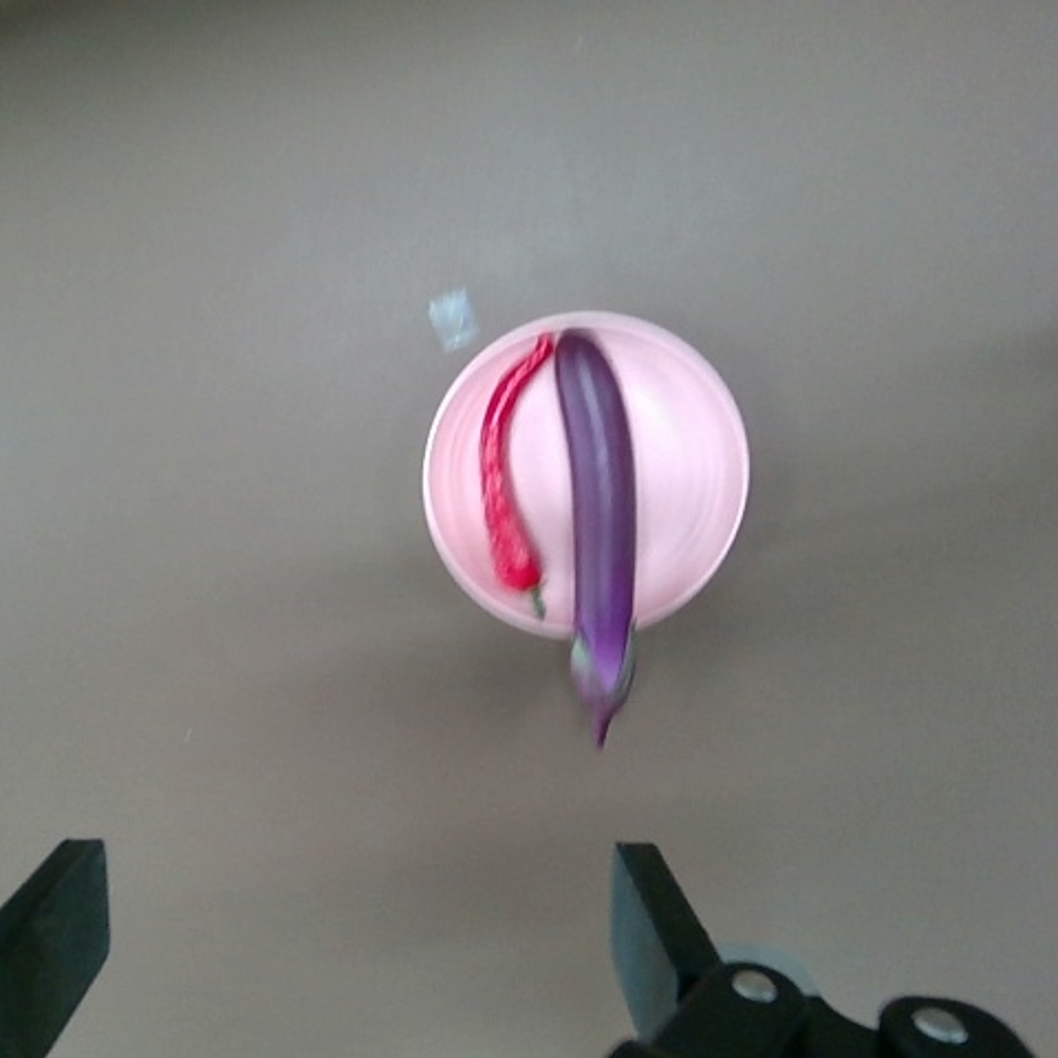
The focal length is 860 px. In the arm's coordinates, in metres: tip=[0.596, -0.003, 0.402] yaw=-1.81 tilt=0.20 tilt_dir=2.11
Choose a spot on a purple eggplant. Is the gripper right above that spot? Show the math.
Purple eggplant: pixel (589, 391)
Where the gripper would land: (485, 501)
Error right in the picture ~ 0.062 m
Error up in the picture ~ 0.068 m
Picture right, in the arm's axes = (cos(yaw), sin(yaw)) = (cos(-1.81), sin(-1.81)) = (-0.237, -0.972)
Picture up, in the arm's axes = (-sin(yaw), cos(yaw)) = (0.972, -0.237)
Move = error right * picture right + error up * picture up = 0.062 * (-0.237, -0.972) + 0.068 * (0.972, -0.237) = (0.051, -0.076) m
Target = tip + move = (0.596, -0.003) + (0.051, -0.076) = (0.647, -0.079) m
Length of the move = sqrt(0.051**2 + (-0.076)**2) = 0.092 m
Lined up (within 0.02 m)? 0.092 >= 0.02, so no
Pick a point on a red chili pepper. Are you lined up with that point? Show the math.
Red chili pepper: pixel (514, 556)
Where the gripper would land: (485, 501)
Error right in the picture ~ 0.019 m
Error up in the picture ~ -0.035 m
Picture right, in the arm's axes = (cos(yaw), sin(yaw)) = (cos(-1.81), sin(-1.81)) = (-0.237, -0.972)
Picture up, in the arm's axes = (-sin(yaw), cos(yaw)) = (0.972, -0.237)
Move = error right * picture right + error up * picture up = 0.019 * (-0.237, -0.972) + (-0.035) * (0.972, -0.237) = (-0.039, -0.010) m
Target = tip + move = (0.596, -0.003) + (-0.039, -0.010) = (0.557, -0.013) m
Length of the move = sqrt((-0.039)**2 + (-0.010)**2) = 0.040 m
Lined up (within 0.02 m)? 0.040 >= 0.02, so no
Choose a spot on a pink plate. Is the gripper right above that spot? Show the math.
Pink plate: pixel (686, 424)
Where the gripper would land: (485, 501)
Error right in the picture ~ 0.123 m
Error up in the picture ~ 0.045 m
Picture right, in the arm's axes = (cos(yaw), sin(yaw)) = (cos(-1.81), sin(-1.81)) = (-0.237, -0.972)
Picture up, in the arm's axes = (-sin(yaw), cos(yaw)) = (0.972, -0.237)
Move = error right * picture right + error up * picture up = 0.123 * (-0.237, -0.972) + 0.045 * (0.972, -0.237) = (0.015, -0.130) m
Target = tip + move = (0.596, -0.003) + (0.015, -0.130) = (0.611, -0.133) m
Length of the move = sqrt(0.015**2 + (-0.130)**2) = 0.131 m
Lined up (within 0.02 m)? 0.131 >= 0.02, so no
